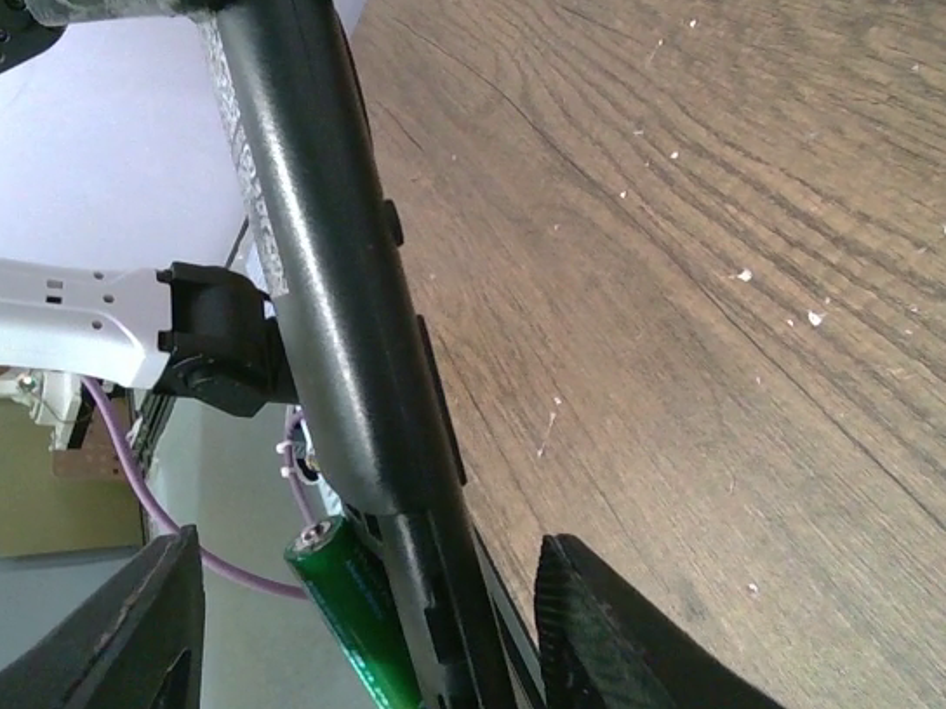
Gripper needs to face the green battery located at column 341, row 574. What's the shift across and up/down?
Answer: The move is 0.8 centimeters left and 0.2 centimeters up.
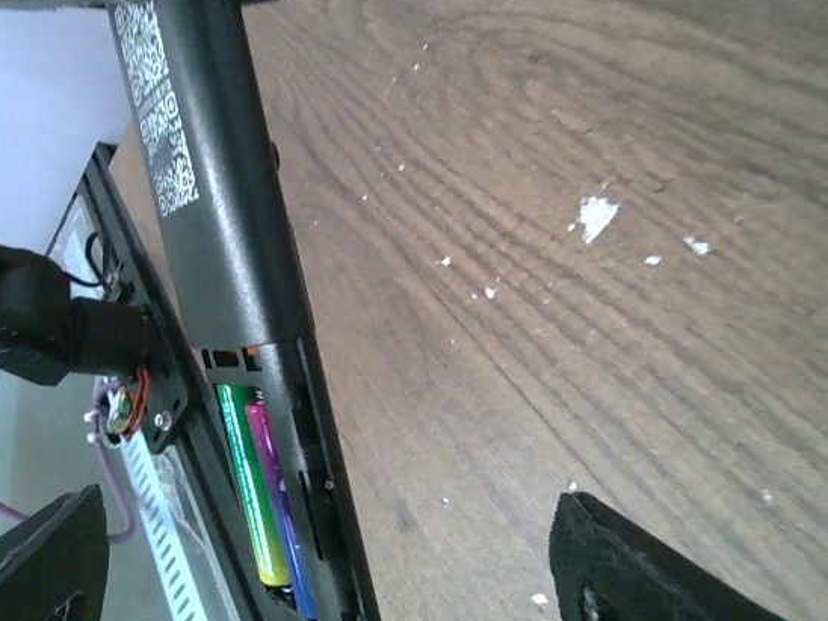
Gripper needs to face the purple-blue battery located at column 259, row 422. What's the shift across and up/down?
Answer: The move is 1.7 centimeters left and 0.7 centimeters up.
